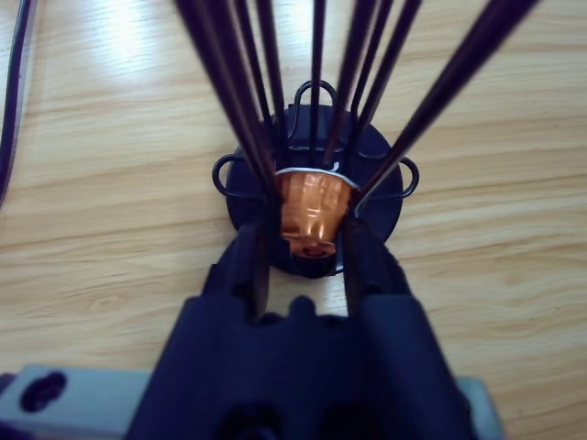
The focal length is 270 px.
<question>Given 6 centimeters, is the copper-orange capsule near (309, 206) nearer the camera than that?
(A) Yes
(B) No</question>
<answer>(B) No</answer>
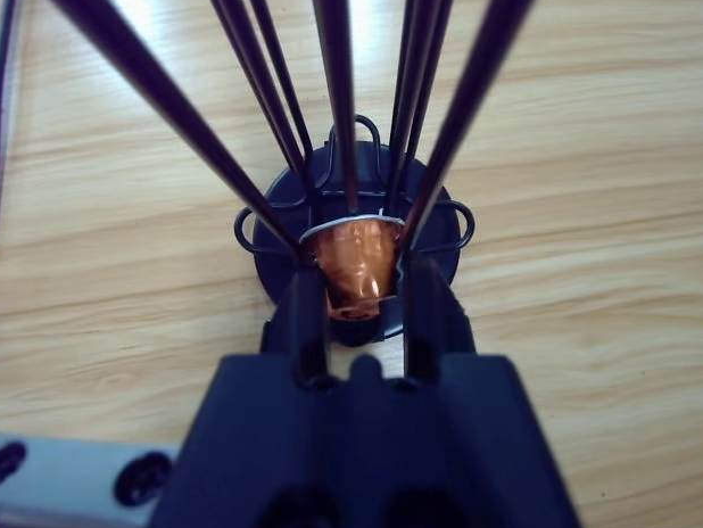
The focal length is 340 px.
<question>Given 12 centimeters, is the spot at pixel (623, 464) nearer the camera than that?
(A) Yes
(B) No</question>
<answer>(B) No</answer>
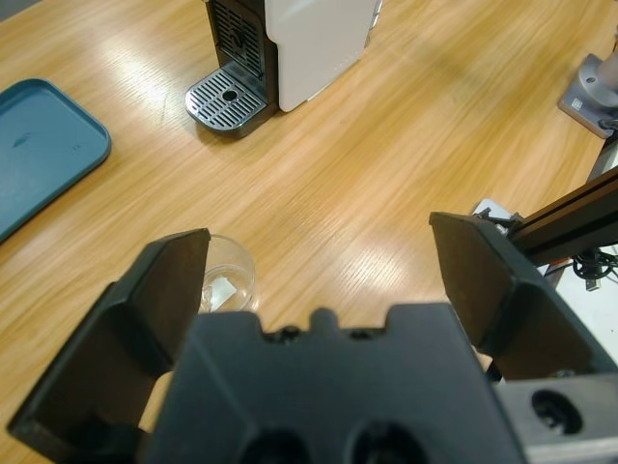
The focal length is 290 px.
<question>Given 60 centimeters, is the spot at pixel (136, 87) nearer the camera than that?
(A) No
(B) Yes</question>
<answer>(B) Yes</answer>
